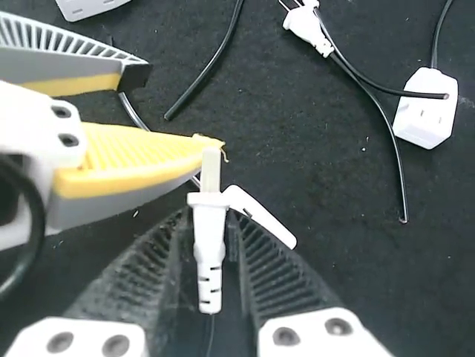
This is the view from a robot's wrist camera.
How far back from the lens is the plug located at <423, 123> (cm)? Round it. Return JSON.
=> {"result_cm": 21}
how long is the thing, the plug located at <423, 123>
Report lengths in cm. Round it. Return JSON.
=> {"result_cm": 5}
